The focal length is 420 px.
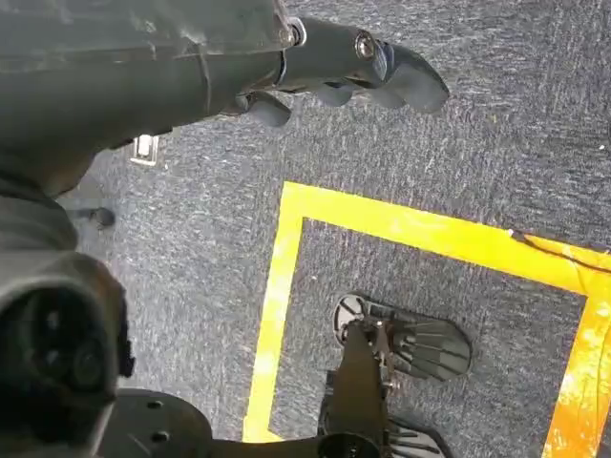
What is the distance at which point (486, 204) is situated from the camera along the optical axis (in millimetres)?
581

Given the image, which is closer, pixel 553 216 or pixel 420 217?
pixel 553 216

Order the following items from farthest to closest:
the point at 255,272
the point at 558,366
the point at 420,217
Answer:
1. the point at 255,272
2. the point at 420,217
3. the point at 558,366

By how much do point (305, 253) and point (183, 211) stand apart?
1.245 feet

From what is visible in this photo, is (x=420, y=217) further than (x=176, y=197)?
No

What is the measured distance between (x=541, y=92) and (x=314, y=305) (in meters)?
0.51

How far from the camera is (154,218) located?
1.10 m

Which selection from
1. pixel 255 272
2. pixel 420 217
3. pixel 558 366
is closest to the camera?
pixel 558 366

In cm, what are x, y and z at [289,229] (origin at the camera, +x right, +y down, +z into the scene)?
(-2.8, 0.1, 81.4)

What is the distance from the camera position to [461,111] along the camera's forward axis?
0.60 meters

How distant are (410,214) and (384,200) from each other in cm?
5.3

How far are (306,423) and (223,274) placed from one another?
0.36m

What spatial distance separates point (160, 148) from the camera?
1.08 metres

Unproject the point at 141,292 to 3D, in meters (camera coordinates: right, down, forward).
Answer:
(-0.434, 0.170, 1.144)

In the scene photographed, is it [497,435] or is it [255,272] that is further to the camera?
[255,272]

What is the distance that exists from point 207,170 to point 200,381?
0.50m

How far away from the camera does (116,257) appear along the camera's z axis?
47.75 inches

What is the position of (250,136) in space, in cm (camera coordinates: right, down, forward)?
(-11.2, -19.1, 87.4)

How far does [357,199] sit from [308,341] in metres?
0.29

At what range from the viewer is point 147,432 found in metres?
0.23

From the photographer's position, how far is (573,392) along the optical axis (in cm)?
51.6

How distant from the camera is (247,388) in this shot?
2.973 ft

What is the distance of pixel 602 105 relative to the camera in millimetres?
491
